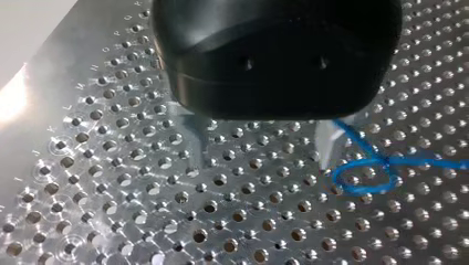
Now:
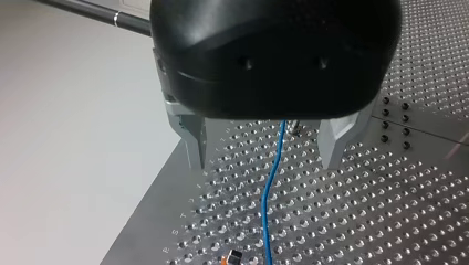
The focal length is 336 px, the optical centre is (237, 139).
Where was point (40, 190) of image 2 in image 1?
out of view
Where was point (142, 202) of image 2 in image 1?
out of view
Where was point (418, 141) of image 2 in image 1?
out of view
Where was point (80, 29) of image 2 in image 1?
out of view
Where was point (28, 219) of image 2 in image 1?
out of view
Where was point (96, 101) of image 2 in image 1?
out of view
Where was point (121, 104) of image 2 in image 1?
out of view
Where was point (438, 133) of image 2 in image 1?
out of view
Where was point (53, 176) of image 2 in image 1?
out of view
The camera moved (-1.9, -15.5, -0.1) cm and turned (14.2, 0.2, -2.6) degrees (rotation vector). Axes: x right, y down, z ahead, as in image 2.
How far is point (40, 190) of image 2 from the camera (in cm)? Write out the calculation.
Match in image 1: out of view, so can't triangulate
Depth by eye ≈ 35.7 cm
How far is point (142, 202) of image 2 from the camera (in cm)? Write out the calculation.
Match in image 1: out of view, so can't triangulate
Depth by eye ≈ 35.7 cm
